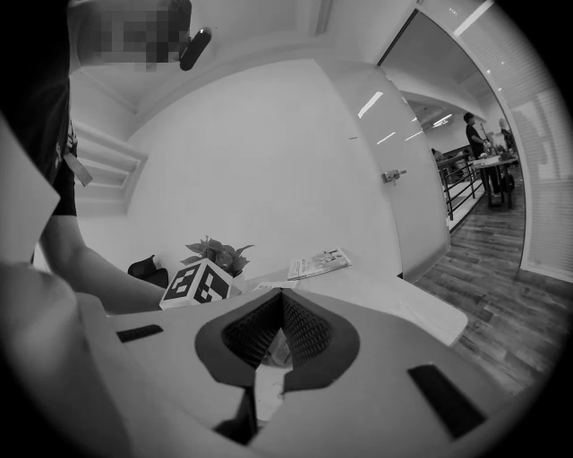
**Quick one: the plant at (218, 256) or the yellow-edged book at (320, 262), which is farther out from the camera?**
The more distant is the yellow-edged book.

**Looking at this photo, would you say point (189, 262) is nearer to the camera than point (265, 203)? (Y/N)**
Y.

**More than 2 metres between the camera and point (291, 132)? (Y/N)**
N.

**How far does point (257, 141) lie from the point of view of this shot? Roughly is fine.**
Approximately 0.94 metres.

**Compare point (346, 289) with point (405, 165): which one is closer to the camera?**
Going with point (346, 289).

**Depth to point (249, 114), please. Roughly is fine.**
Roughly 0.92 metres from the viewpoint.

